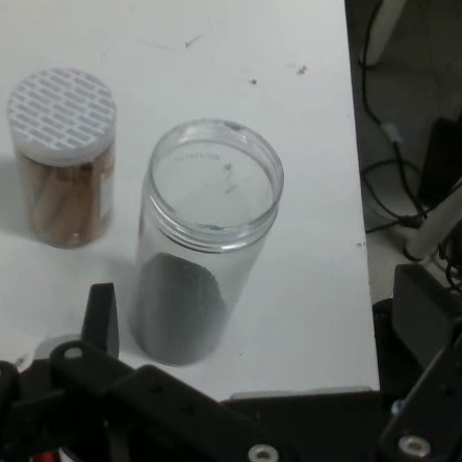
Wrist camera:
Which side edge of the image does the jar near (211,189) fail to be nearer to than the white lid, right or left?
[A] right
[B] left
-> B
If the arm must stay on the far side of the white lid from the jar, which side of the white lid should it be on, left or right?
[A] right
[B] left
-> B
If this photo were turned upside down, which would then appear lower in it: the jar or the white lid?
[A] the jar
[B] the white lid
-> B
